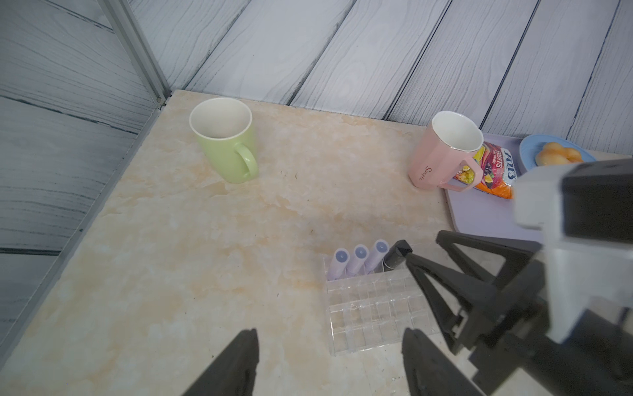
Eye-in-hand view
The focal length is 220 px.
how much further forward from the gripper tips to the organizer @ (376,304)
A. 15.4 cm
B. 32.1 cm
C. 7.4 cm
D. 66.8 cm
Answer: A
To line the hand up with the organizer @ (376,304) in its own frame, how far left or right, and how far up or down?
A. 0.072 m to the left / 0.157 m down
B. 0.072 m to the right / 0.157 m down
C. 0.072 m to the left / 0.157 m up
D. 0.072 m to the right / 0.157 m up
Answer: B
